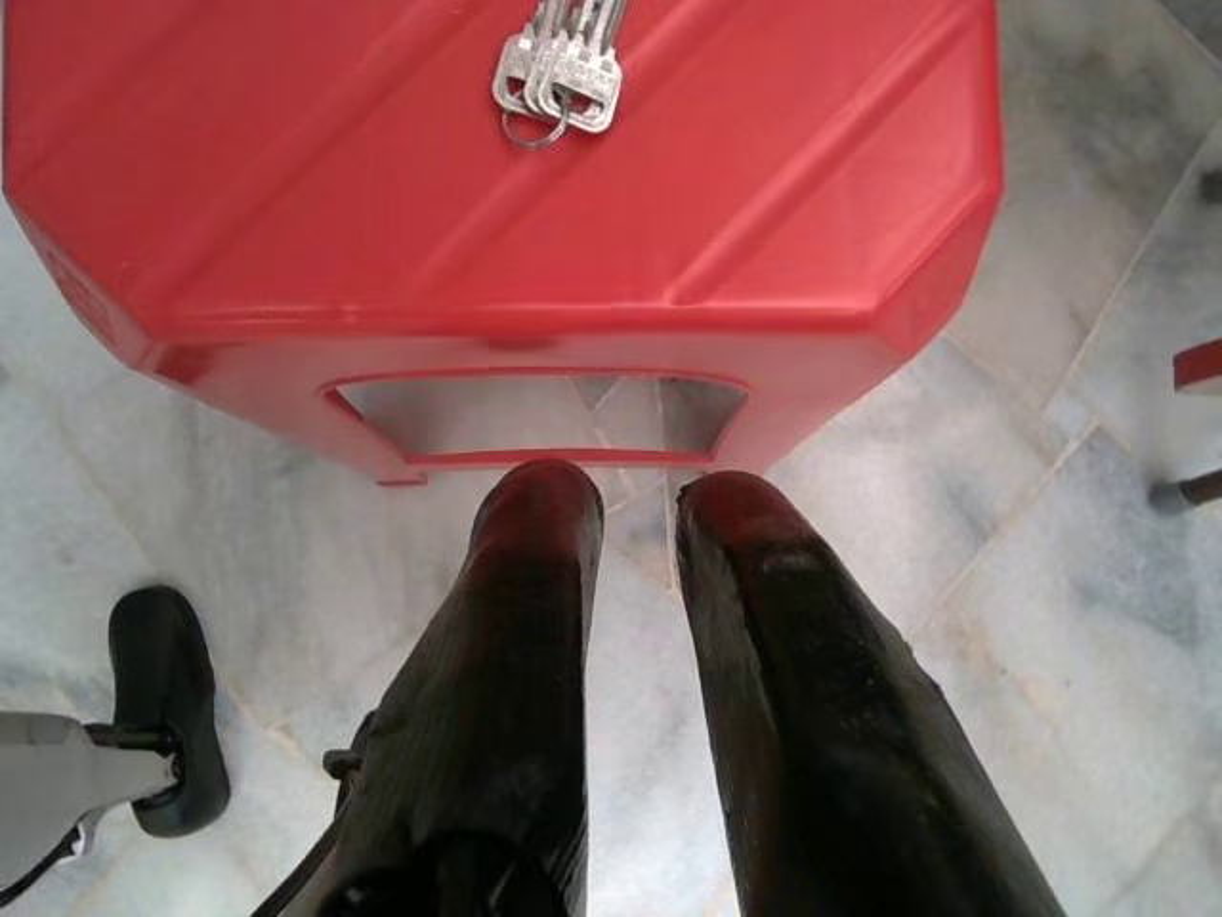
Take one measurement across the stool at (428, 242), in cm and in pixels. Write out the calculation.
Physical size ≈ 25.0 cm
Endpoints: (31, 242), (984, 242)
Size in the image = 984 - 31 = 953 px
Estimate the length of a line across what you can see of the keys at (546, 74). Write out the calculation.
Physical size ≈ 3.2 cm
Endpoints: (495, 74), (621, 74)
Size in the image = 621 - 495 = 126 px
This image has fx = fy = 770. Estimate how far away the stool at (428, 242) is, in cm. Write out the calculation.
Distance = focal length * physical size / size in the image = 770 * 25.0 / 953 = 20.2 cm
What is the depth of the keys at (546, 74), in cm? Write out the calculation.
Distance = focal length * physical size / size in the image = 770 * 3.2 / 126 = 19.6 cm
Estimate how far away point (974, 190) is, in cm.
19.9
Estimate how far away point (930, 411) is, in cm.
63.0
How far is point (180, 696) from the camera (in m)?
0.584
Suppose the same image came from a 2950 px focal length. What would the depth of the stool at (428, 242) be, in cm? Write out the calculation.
Distance = focal length * physical size / size in the image = 2950 * 25.0 / 953 = 77.4 cm
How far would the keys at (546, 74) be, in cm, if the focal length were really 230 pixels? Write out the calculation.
Distance = focal length * physical size / size in the image = 230 * 3.2 / 126 = 5.8 cm
